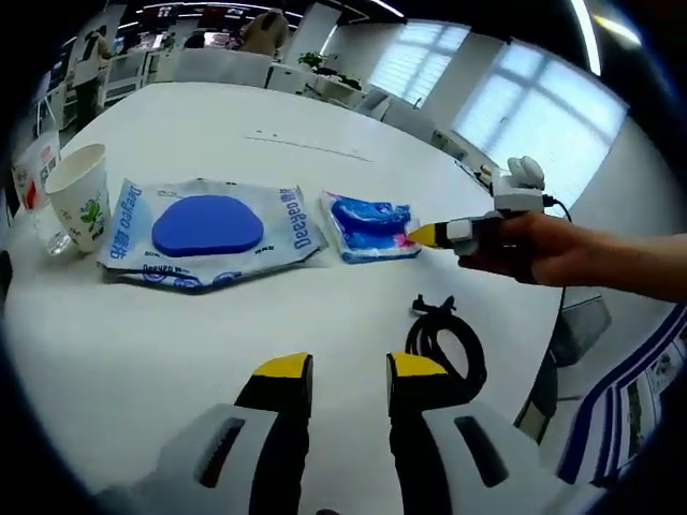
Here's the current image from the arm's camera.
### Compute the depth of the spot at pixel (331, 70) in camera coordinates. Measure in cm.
252.1cm

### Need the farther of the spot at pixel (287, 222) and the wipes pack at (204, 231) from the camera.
the spot at pixel (287, 222)

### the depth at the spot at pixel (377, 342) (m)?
0.187m

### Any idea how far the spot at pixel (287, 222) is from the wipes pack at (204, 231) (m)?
0.082m

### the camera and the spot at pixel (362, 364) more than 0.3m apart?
no

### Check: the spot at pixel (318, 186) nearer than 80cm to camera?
yes

